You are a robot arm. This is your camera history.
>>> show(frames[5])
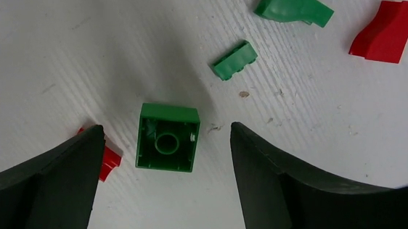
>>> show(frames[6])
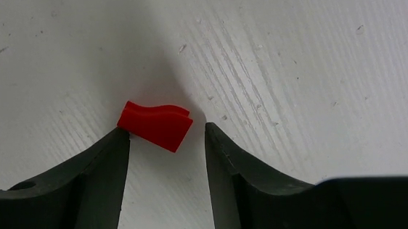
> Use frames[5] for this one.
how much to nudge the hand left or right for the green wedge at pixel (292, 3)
62 mm right
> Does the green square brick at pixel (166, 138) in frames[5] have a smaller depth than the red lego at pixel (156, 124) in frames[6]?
No
